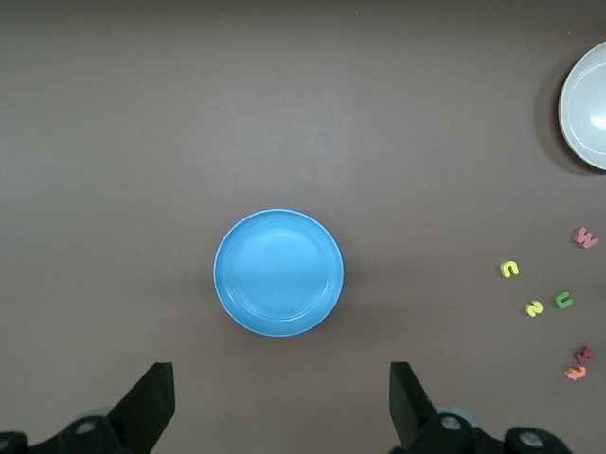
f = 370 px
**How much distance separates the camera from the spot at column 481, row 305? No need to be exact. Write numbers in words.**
Fifty-nine centimetres.

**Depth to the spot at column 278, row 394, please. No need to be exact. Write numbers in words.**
Sixty centimetres.

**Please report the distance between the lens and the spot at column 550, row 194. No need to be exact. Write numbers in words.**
Fifty-eight centimetres.

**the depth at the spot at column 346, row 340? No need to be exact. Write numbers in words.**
Sixty centimetres.

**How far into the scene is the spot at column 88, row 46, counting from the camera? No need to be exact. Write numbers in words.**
Fifty-five centimetres.

